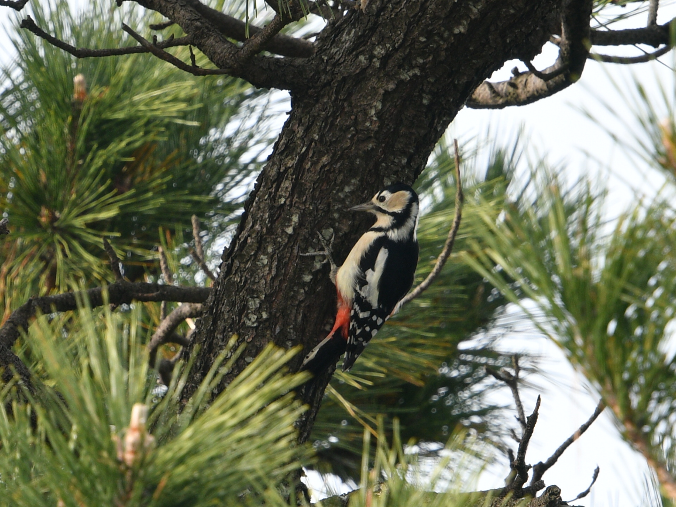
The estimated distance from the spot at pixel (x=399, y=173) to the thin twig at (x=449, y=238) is 8.8 cm.
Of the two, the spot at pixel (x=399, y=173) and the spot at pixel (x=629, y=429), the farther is the spot at pixel (x=399, y=173).
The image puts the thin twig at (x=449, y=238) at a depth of 110.0 cm.
